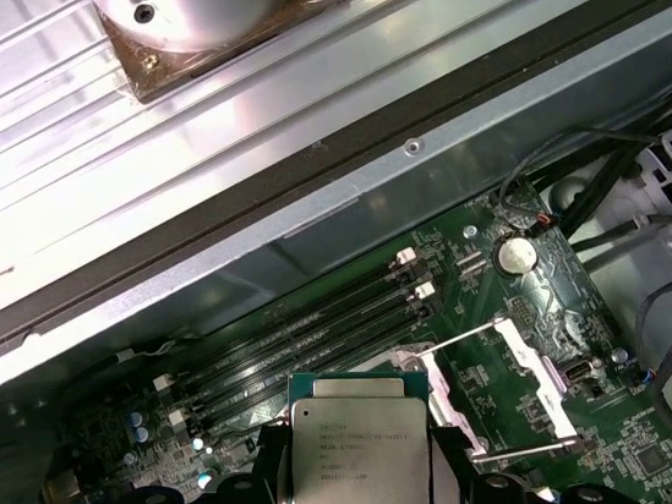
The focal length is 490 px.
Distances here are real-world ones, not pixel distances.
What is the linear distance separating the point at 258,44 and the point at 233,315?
184 millimetres

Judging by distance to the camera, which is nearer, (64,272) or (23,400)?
(23,400)

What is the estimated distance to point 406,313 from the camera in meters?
0.265

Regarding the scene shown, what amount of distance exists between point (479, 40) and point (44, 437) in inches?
12.95

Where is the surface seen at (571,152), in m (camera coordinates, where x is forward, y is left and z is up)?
(0.288, -0.140, 0.059)

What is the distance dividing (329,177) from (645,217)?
0.760 ft

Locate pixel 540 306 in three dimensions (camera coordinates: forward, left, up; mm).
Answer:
(262, -111, -30)

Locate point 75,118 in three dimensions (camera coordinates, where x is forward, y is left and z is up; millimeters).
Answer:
(324, 176, 91)

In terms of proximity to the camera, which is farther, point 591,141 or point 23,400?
point 591,141

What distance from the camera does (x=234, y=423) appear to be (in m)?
0.266

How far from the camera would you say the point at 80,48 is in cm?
33.1

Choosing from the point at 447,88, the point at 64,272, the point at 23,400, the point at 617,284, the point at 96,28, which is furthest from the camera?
the point at 96,28

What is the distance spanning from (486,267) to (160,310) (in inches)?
6.76

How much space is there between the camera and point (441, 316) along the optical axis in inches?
10.45

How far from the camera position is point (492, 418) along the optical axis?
0.254 meters

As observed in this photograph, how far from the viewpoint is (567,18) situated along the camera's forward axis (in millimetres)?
130

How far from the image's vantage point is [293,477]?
14.5 centimetres

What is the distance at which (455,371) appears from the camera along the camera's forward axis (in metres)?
0.260

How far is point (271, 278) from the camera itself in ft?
0.752

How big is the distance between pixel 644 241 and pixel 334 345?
187 mm

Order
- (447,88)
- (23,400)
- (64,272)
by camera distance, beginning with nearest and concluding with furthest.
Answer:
(447,88) → (23,400) → (64,272)

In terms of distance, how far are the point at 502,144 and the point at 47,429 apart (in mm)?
243
